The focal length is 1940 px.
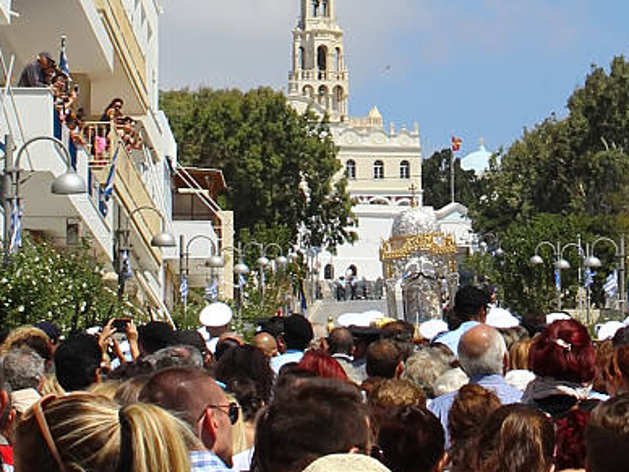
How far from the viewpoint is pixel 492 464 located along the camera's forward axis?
6778 mm

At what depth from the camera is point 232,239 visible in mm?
80051

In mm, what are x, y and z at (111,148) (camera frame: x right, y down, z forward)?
(-4046, -1743, 38710)

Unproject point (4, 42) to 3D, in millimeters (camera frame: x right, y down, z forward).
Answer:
(-5509, -3426, 34581)

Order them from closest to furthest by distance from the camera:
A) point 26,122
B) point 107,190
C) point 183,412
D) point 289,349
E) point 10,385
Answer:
1. point 183,412
2. point 10,385
3. point 289,349
4. point 26,122
5. point 107,190

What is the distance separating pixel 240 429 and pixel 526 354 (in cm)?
420

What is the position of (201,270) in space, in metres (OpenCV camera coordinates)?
(-4.03, 1.22, 69.52)

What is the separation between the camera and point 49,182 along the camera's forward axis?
3141 cm

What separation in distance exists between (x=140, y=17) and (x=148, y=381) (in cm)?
5141

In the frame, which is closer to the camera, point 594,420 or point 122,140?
point 594,420

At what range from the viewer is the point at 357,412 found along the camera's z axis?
6.49m

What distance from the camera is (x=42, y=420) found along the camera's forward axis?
195 inches

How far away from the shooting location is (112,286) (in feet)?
144

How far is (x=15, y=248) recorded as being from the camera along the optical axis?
25045 millimetres

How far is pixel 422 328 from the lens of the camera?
61.6ft

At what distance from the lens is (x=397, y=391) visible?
920cm

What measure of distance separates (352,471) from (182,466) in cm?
43

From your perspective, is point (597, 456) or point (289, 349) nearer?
point (597, 456)

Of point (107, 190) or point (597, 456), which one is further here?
point (107, 190)

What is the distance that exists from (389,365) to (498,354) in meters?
1.14

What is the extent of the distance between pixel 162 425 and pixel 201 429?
9.42ft

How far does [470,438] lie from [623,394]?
1.11 meters

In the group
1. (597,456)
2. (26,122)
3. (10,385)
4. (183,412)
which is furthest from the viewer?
(26,122)
